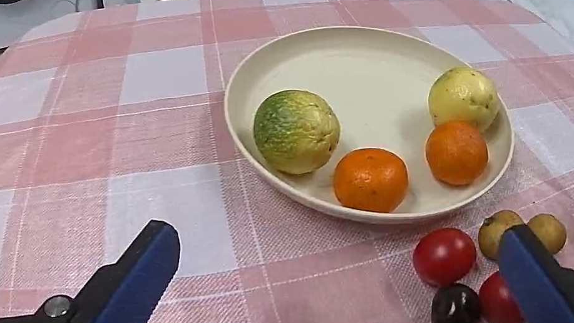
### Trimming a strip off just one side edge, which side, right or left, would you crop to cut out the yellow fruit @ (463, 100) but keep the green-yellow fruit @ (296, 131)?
right

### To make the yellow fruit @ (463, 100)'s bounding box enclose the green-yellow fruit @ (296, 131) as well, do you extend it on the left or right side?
left

